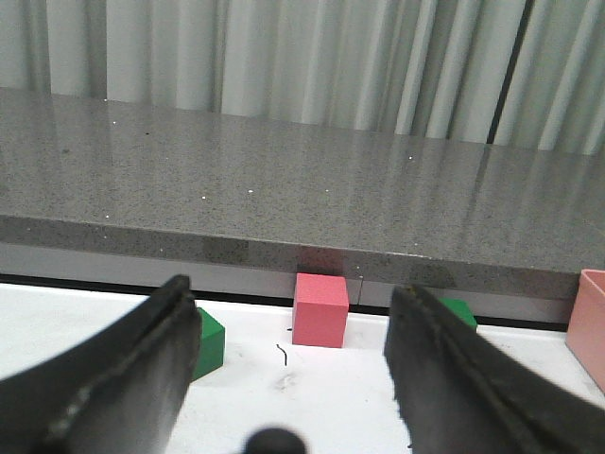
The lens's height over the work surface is 14.4 inches.
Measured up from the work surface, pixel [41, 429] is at 12.4 inches.
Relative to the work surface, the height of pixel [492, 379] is 12.4 inches.
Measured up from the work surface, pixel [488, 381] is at 12.4 inches.
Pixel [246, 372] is 0.0 inches above the work surface.
